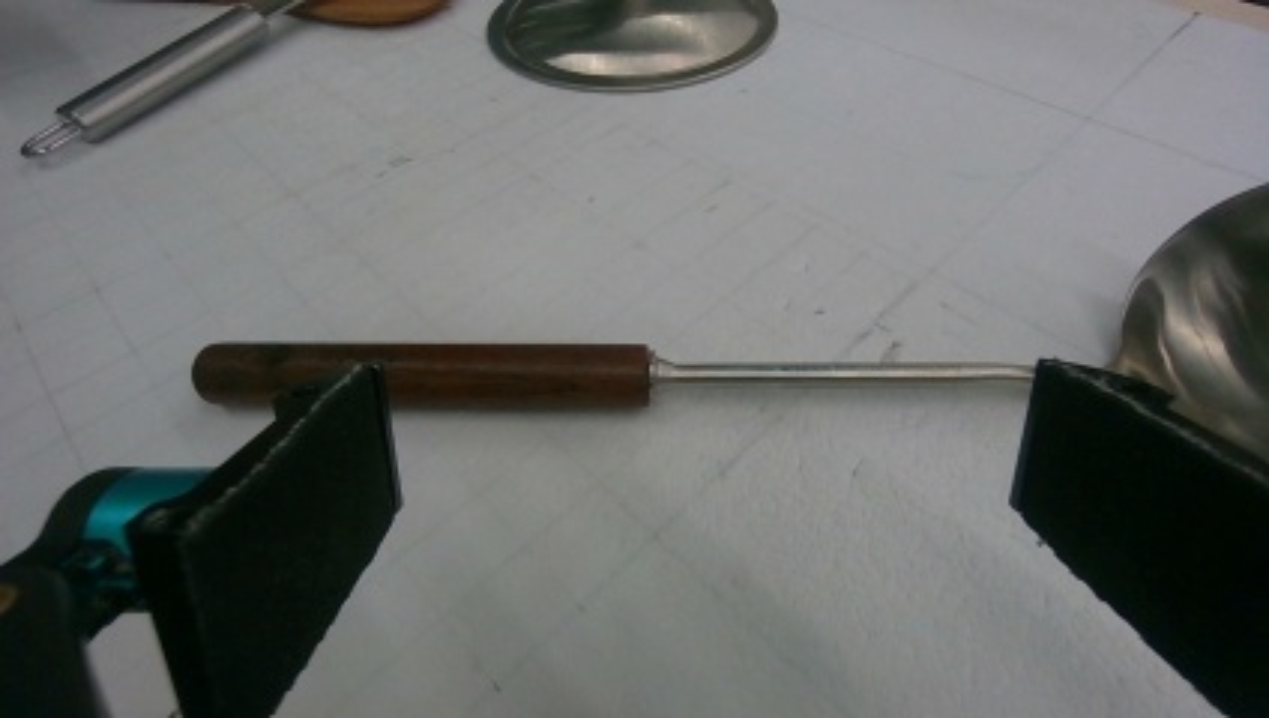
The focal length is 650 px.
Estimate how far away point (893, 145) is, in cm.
25.5
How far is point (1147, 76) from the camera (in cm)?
28.1
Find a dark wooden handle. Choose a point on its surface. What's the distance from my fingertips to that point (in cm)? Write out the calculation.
Where the fingertips would meet: pixel (686, 395), depth ≈ 11.2 cm
Dark wooden handle: pixel (426, 372), depth ≈ 17.3 cm
Forward = object depth − fingertip depth = 17.3 − 11.2 = 6.1 cm
Right of the fingertips ≈ -6.4 cm
Down from the fingertips ≈ -0.2 cm
Distance = √(forward² + right² + down²) = √(6.1² + (-6.4)² + (-0.2)²) = 8.8 cm
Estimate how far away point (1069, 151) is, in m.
0.248
